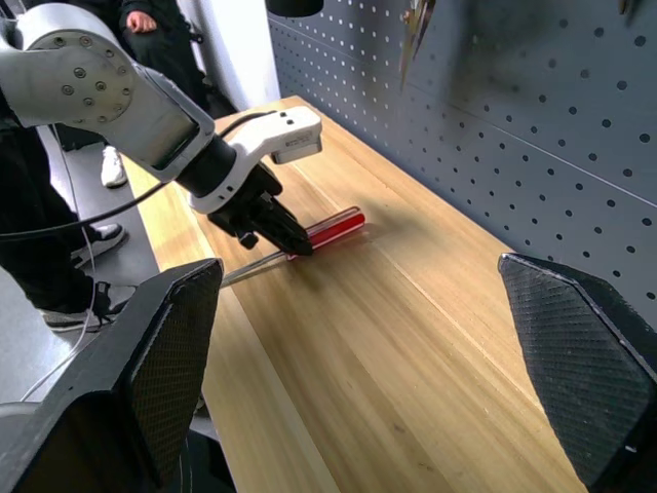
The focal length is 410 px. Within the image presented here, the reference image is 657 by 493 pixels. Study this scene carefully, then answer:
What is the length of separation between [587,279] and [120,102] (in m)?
0.276

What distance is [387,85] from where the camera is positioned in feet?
1.605

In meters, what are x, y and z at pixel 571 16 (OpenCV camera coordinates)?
(0.163, -0.150, 0.264)

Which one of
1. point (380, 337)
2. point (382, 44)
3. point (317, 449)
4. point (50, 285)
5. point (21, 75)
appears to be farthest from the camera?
point (50, 285)

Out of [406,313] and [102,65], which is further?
[406,313]

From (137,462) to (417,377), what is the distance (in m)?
0.260

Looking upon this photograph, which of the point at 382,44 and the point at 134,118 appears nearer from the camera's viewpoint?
the point at 134,118

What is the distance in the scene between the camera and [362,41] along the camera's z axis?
1.618ft

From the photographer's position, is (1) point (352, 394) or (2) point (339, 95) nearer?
(1) point (352, 394)

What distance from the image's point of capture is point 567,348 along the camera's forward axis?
0.075 metres

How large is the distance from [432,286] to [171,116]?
0.252 m

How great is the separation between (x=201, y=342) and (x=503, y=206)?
381mm

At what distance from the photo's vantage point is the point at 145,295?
7.6 cm

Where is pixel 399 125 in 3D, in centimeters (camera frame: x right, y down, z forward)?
(9.3, -14.6, 49.6)

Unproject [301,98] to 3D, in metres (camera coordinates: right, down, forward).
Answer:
(-0.040, -0.263, 0.722)

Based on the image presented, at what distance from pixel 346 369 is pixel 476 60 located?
0.283m

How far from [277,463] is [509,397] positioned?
0.538 feet

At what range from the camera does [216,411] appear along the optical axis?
0.296 meters

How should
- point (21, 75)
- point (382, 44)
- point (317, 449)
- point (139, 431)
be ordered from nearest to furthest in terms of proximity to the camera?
point (139, 431)
point (21, 75)
point (317, 449)
point (382, 44)

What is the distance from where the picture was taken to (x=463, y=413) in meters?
0.274

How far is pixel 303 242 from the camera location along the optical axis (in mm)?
390

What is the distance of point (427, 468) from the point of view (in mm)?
252

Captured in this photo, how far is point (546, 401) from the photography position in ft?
0.272
